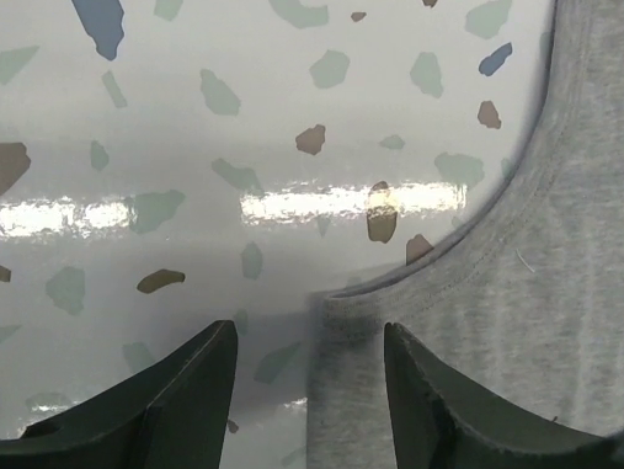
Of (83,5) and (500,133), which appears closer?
(83,5)

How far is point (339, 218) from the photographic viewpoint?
16.1cm

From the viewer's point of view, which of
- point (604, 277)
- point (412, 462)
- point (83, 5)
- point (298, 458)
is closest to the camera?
point (412, 462)

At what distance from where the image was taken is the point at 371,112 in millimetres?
161

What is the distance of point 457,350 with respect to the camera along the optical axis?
0.174 metres

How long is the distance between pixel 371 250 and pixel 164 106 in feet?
0.262

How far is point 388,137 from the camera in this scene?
16.3cm

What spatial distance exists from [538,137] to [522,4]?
0.048 m

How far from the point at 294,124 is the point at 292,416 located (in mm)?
98

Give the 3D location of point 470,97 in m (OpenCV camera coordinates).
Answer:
(0.056, -0.048, 0.169)

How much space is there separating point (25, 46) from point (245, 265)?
0.286 feet

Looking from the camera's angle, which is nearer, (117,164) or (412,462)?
(412,462)

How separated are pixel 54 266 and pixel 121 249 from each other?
19 millimetres

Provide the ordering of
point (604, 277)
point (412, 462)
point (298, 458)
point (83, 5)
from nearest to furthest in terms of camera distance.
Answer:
point (412, 462)
point (83, 5)
point (298, 458)
point (604, 277)

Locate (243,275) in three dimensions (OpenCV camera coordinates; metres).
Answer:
(-0.022, 0.013, 0.155)

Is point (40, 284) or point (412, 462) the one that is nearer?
point (412, 462)

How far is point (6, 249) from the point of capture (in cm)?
14.0

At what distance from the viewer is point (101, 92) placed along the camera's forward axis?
14.3cm

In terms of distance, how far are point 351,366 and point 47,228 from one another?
0.344ft

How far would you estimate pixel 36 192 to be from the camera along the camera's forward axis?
5.54 inches

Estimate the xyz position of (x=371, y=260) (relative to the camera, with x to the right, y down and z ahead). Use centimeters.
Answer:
(2.0, 0.9, 16.5)

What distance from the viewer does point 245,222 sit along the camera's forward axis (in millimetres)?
154

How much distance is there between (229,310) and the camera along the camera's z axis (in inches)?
6.11
